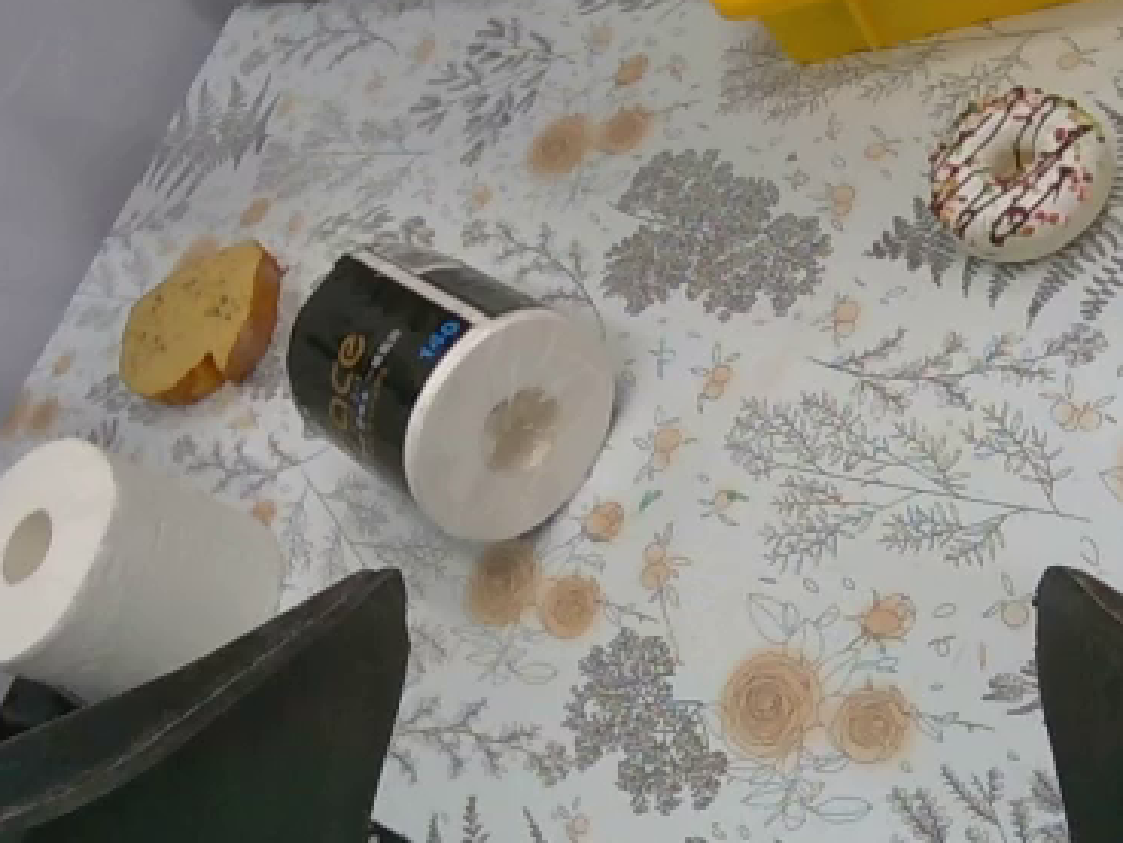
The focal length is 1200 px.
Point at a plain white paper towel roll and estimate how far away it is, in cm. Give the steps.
Pixel: (101, 573)
Opposite edges: (70, 693), (159, 476)
Size in the image = √((159 - 70)² + (693 - 476)²) = 235 px
Real size ≈ 10.4 cm
Depth = focal length · real size / size in the image = 1200 · 10.4 / 235 = 53.1 cm
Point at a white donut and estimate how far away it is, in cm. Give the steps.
Pixel: (1021, 178)
Opposite edges: (932, 174), (1112, 174)
Size in the image = 1112 - 932 = 180 px
Real size ≈ 6.7 cm
Depth = focal length · real size / size in the image = 1200 · 6.7 / 180 = 44.7 cm
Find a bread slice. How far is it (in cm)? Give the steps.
Pixel: (202, 324)
Opposite edges: (131, 388), (278, 266)
Size in the image = √((278 - 131)² + (388 - 266)²) = 191 px
Real size ≈ 11.1 cm
Depth = focal length · real size / size in the image = 1200 · 11.1 / 191 = 69.7 cm
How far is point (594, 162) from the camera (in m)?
0.608
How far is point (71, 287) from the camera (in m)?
0.835
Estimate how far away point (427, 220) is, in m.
0.655
